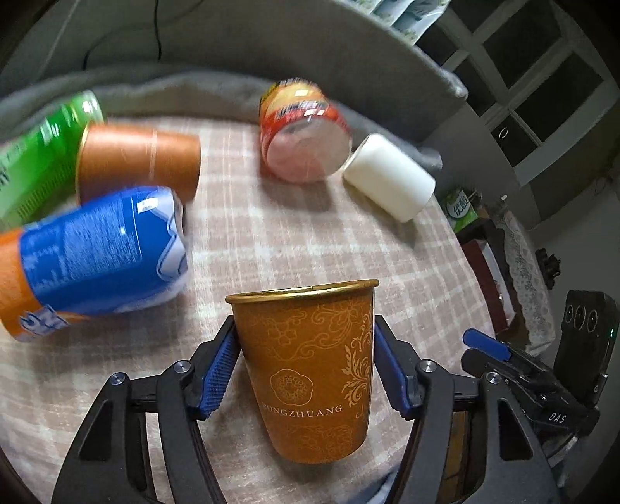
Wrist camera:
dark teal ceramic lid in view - False.
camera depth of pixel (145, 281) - 3.5 inches.
